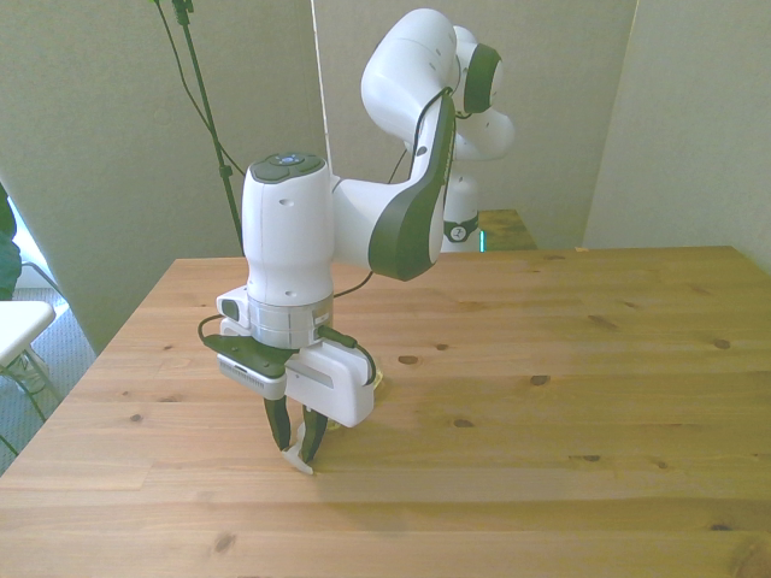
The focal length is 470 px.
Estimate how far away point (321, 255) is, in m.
0.443
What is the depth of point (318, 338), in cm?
47.8
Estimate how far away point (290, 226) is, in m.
0.415
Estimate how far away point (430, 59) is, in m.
0.598
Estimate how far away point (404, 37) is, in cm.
59.6
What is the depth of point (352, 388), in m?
0.458
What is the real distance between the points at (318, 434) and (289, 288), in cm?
19.7
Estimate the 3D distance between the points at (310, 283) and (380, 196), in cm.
11.4
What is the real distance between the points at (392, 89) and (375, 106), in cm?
3.8
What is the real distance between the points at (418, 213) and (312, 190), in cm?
10.9
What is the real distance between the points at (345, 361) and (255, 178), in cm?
18.8
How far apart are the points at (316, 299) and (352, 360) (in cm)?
6.9
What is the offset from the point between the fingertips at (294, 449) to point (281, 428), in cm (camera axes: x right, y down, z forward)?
-1.7, -2.6, 0.2
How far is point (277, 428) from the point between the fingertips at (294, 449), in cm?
3.4
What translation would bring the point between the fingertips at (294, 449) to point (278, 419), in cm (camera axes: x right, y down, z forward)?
-1.8, -3.9, -0.7
